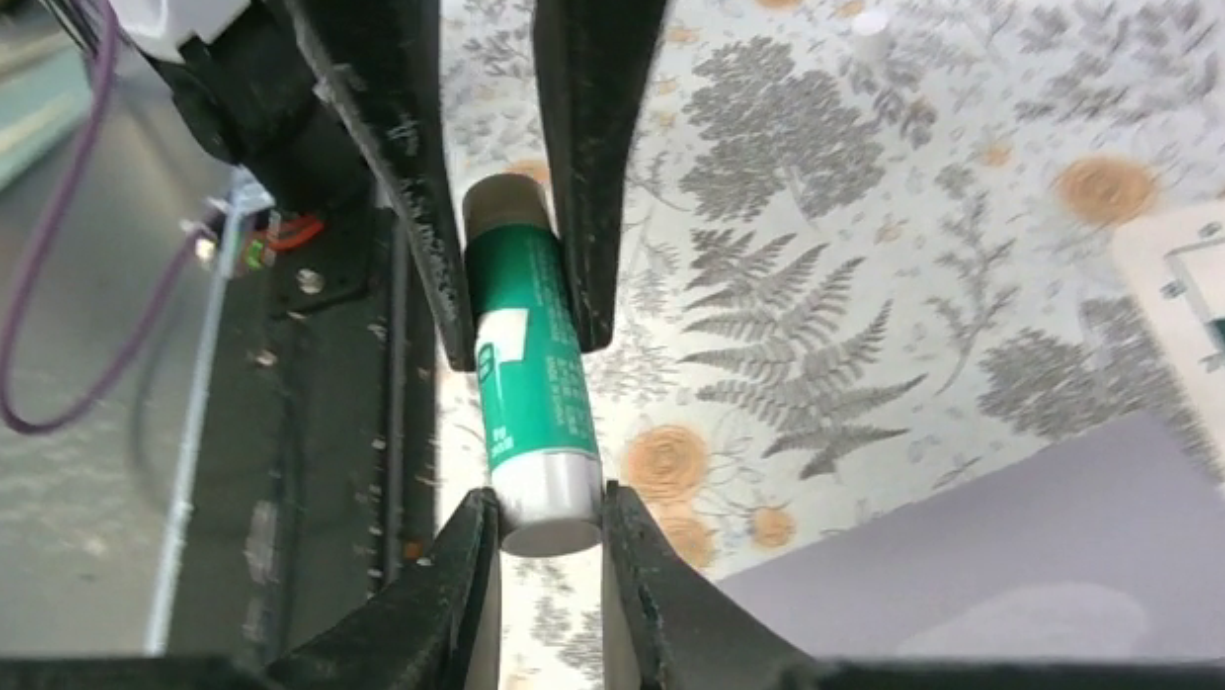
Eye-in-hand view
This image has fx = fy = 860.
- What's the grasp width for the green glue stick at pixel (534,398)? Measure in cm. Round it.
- 2 cm or so.
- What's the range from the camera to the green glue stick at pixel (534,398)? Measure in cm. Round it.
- I'd say 15 cm.
